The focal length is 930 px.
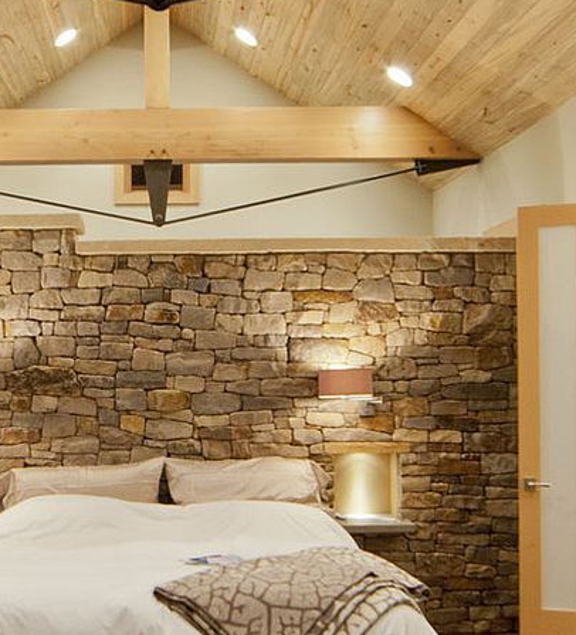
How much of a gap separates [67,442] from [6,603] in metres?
2.17

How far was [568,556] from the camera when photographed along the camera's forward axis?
503 cm

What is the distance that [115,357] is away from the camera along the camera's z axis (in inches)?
211

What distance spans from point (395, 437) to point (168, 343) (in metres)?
1.45

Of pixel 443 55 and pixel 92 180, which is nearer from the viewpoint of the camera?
pixel 443 55

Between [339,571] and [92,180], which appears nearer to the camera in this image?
[339,571]

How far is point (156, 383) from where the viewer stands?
538 cm

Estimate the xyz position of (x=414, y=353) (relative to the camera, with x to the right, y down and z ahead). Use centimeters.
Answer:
(73, 23, 563)

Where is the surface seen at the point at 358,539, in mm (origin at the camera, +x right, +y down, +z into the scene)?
(402, 1284, 5348)

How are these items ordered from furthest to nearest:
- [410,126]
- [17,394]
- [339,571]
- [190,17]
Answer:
[190,17], [410,126], [17,394], [339,571]

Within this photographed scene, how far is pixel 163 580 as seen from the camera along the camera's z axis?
137 inches

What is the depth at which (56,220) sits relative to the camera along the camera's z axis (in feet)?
17.7

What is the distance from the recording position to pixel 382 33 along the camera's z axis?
18.6 feet

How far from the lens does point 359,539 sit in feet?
17.6

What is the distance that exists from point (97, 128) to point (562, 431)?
10.3 feet

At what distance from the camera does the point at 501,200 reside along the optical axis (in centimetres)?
642

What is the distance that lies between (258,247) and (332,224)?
2.41 meters

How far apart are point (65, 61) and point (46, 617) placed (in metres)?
5.49

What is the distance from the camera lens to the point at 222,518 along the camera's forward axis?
4.62 meters

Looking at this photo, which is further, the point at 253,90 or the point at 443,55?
the point at 253,90

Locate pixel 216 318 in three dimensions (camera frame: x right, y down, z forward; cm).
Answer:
(-43, 1, 548)

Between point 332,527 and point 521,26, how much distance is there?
2.62 m

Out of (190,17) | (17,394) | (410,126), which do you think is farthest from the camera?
(190,17)
